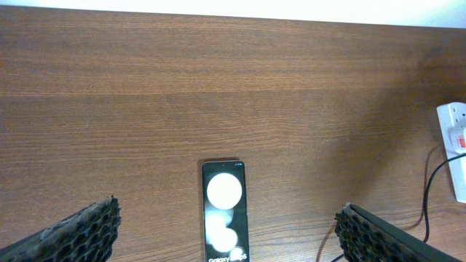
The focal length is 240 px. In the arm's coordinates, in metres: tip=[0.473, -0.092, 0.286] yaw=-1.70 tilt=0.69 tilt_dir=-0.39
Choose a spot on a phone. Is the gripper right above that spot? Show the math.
Phone: pixel (223, 179)
Spot straight below the gripper: (194, 189)
Error right in the image ≈ 0.046 m
Error up in the image ≈ 0.016 m
Image right, in the arm's axes = (cos(yaw), sin(yaw)) = (cos(-1.70), sin(-1.70)) = (-0.129, -0.992)
Image up, in the arm's axes = (-sin(yaw), cos(yaw)) = (0.992, -0.129)
Move = error right × image right + error up × image up = 0.046 × (-0.129, -0.992) + 0.016 × (0.992, -0.129) = (0.010, -0.048) m
Target = tip + move = (0.473, -0.092) + (0.010, -0.048) = (0.483, -0.140) m
Distance to move = √(0.010² + (-0.048)²) = 0.049 m
Lined up (within 0.02 m)? 0.049 ≥ 0.02, so no
